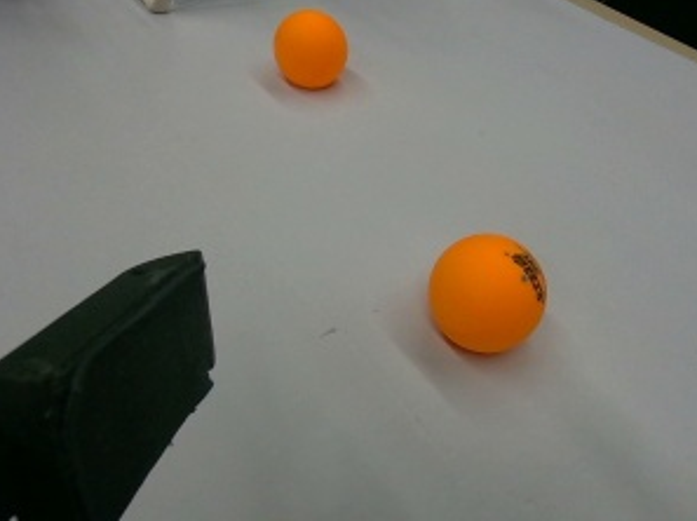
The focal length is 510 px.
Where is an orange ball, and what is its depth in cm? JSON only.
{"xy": [486, 280], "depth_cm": 15.8}
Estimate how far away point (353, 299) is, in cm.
18.8
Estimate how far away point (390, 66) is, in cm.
31.6
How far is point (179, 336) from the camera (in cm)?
7.6
